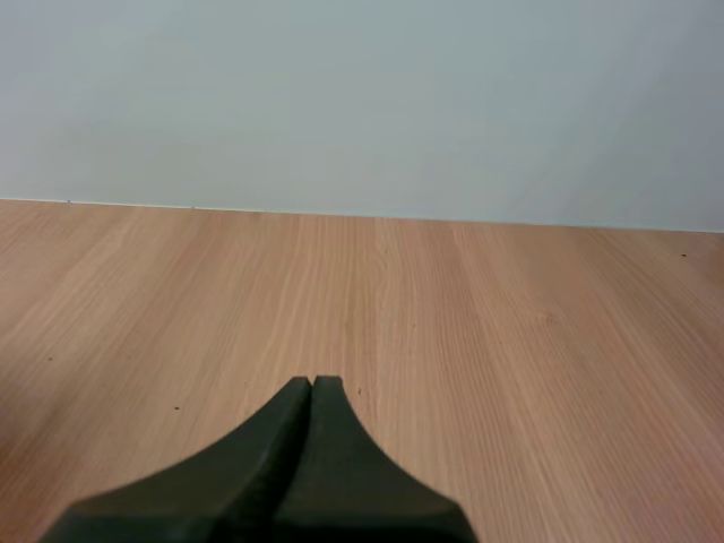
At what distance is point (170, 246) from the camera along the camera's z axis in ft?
1.368

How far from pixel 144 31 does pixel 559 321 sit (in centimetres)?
43.4

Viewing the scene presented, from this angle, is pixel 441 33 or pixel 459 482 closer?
pixel 459 482

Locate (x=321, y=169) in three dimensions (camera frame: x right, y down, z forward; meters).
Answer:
(-0.045, -0.111, 0.457)

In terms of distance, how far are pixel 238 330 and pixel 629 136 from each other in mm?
421

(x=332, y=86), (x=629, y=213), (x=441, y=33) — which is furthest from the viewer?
(x=629, y=213)

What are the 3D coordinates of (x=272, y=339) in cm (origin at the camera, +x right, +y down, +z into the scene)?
(-6.8, 4.7, 32.0)

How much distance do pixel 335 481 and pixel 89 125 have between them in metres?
0.489

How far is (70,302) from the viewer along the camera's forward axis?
34.2 cm

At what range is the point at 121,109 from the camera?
16.57 inches

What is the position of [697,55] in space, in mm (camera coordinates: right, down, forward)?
(305, -202, 399)

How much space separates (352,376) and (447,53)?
29.9 centimetres

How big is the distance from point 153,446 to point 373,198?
321 millimetres

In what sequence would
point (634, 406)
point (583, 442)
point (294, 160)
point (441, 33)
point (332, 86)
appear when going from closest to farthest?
point (583, 442) < point (634, 406) < point (441, 33) < point (332, 86) < point (294, 160)

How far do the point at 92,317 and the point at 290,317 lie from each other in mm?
149

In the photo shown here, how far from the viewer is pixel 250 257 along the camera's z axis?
0.409m

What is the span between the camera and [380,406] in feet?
0.904

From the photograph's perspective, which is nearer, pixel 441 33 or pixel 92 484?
pixel 92 484

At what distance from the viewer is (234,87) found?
0.410 metres

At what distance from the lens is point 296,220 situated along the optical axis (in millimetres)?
473

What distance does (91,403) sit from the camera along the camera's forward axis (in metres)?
0.266

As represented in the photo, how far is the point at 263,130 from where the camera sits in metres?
0.434
